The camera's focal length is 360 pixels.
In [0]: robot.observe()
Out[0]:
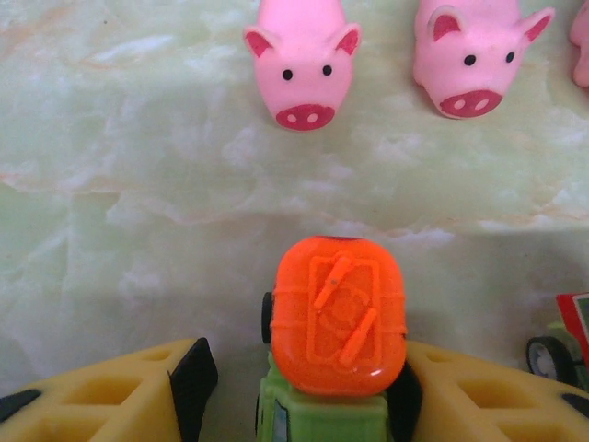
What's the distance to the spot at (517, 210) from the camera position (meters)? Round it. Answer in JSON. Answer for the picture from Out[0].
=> {"estimate_m": 0.11}
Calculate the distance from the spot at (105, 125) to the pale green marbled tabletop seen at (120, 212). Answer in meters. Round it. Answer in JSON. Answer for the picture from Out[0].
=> {"estimate_m": 0.03}
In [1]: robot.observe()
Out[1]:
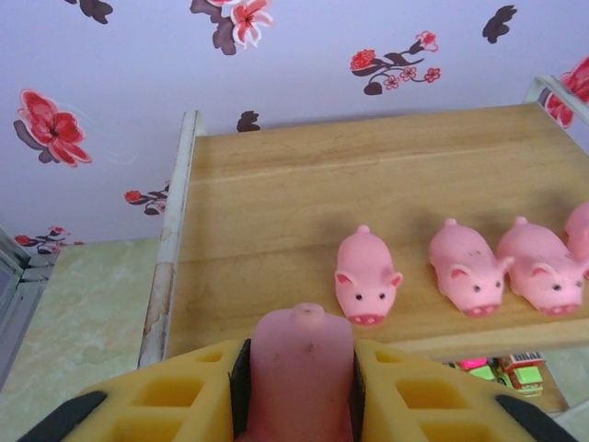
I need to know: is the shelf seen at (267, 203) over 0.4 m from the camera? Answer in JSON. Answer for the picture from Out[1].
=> {"estimate": false}
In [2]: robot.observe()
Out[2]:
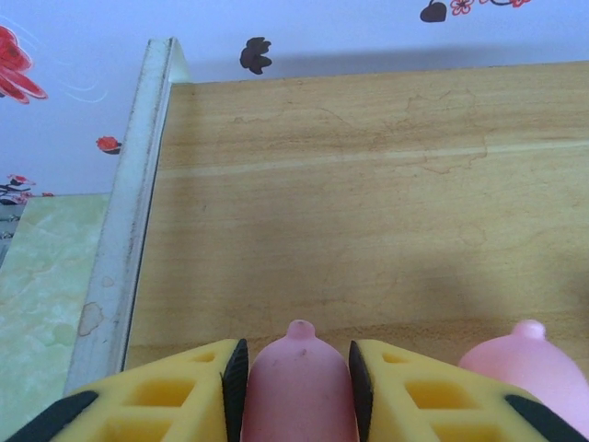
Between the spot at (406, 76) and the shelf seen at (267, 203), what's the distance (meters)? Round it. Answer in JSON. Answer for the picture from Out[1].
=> {"estimate_m": 0.33}
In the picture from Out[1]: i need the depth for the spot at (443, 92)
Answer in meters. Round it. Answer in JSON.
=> {"estimate_m": 0.49}
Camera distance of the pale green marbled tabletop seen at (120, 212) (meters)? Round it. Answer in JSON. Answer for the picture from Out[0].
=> {"estimate_m": 0.11}
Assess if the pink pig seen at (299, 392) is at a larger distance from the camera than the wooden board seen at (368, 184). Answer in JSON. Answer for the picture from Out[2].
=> {"estimate": false}
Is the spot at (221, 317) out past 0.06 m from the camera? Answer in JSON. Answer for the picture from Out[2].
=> {"estimate": true}
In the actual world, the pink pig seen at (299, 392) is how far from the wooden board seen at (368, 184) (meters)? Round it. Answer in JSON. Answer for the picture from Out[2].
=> {"estimate_m": 0.09}
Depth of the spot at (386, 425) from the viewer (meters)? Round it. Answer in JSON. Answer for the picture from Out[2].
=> {"estimate_m": 0.06}
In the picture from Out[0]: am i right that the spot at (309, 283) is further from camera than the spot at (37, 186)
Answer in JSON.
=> {"estimate": false}
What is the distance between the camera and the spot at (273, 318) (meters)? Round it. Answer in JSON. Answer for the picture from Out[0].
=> {"estimate_m": 0.07}
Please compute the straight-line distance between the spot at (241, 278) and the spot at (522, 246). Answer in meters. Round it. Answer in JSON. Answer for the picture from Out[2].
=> {"estimate_m": 0.10}
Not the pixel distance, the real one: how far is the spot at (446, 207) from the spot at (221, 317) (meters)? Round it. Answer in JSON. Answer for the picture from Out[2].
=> {"estimate_m": 0.09}
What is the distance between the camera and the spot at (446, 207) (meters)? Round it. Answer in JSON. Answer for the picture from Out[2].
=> {"estimate_m": 0.14}
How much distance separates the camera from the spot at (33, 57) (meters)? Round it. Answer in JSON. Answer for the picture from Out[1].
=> {"estimate_m": 0.41}
